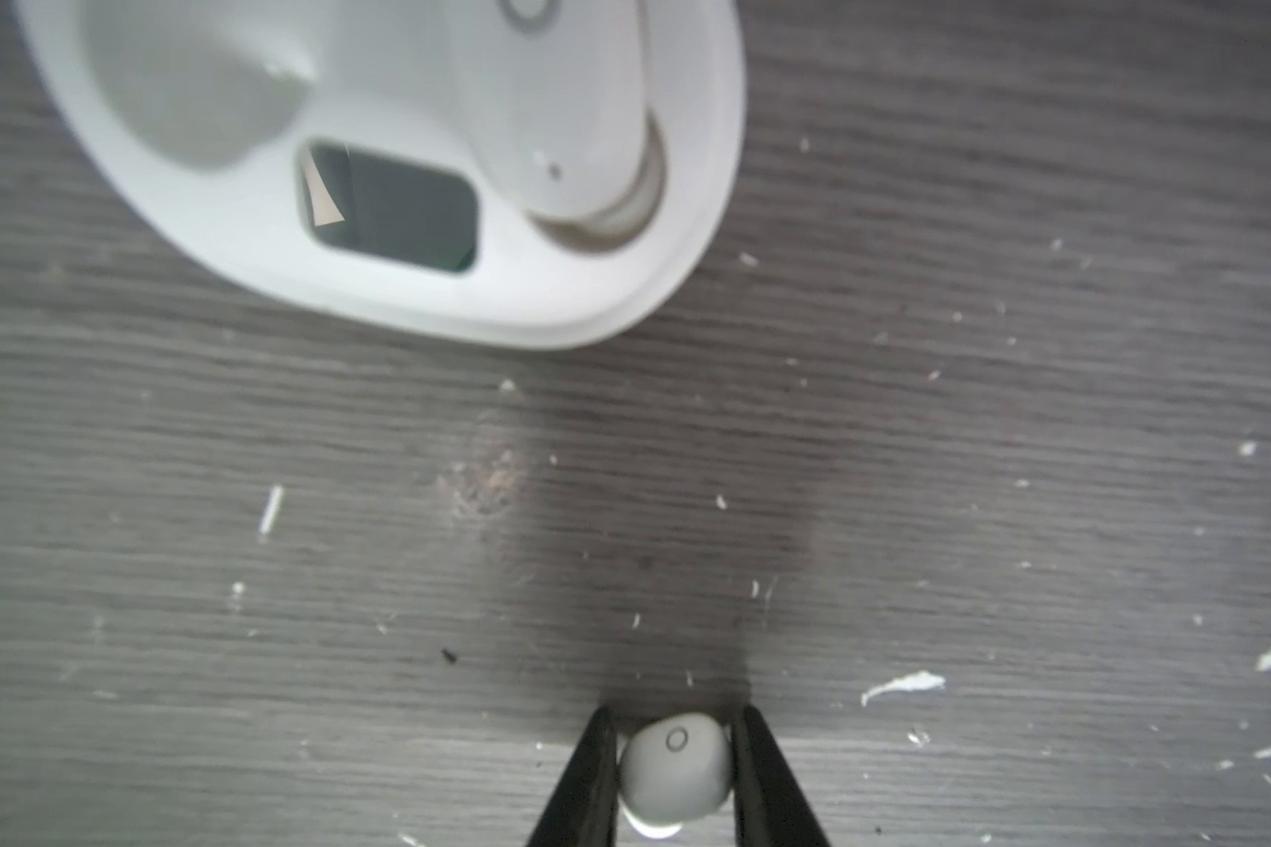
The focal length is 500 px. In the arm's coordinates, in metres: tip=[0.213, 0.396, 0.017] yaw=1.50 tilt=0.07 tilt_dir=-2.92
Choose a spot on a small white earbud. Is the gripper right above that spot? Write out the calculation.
Small white earbud: pixel (675, 767)
Going straight down, the gripper lands at: (672, 732)
Error right in the picture ≈ 0.001 m
Error up in the picture ≈ -0.001 m
Picture right, in the arm's axes = (cos(yaw), sin(yaw)) = (cos(1.50), sin(1.50)) = (0.071, 0.997)
Picture up, in the arm's axes = (-sin(yaw), cos(yaw)) = (-0.997, 0.071)
Move = error right · picture right + error up · picture up = 0.001 · (0.071, 0.997) + (-0.001) · (-0.997, 0.071) = (0.001, 0.001) m
Target = tip + move = (0.213, 0.396) + (0.001, 0.001) = (0.214, 0.397) m
Length of the move = √(0.001² + 0.001²) = 0.001 m
Lined up (within 0.02 m)? 0.001 < 0.02, so yes
